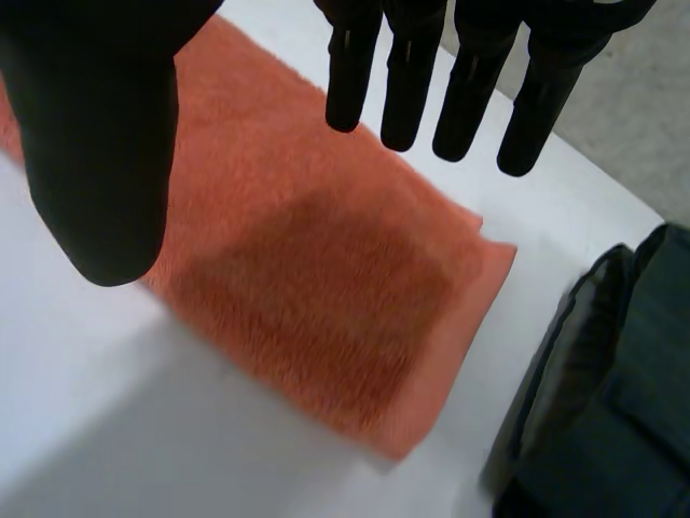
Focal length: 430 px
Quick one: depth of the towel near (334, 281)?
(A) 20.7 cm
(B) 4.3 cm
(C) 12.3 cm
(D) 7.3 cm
A
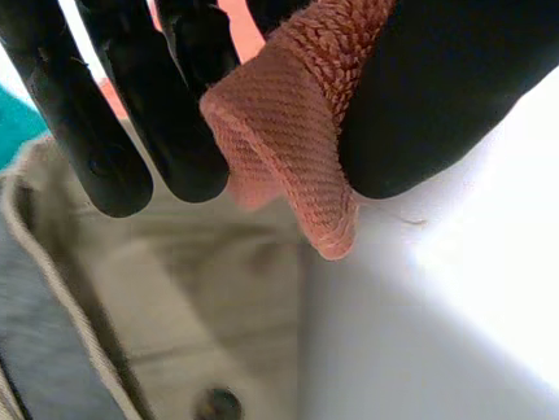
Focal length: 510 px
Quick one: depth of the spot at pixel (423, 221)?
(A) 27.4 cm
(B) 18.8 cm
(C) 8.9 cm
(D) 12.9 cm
A
